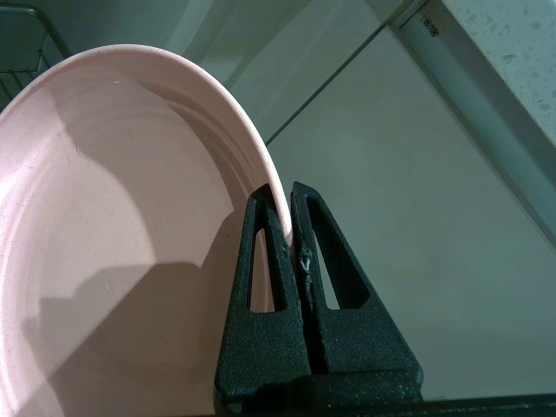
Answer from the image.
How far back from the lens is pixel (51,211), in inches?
7.6 in.
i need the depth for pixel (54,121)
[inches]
7.2 in.
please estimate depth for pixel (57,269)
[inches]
7.5 in.
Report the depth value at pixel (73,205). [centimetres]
19.2 cm.
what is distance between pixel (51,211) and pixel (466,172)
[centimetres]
27.1 cm.
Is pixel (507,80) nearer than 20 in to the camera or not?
Yes.
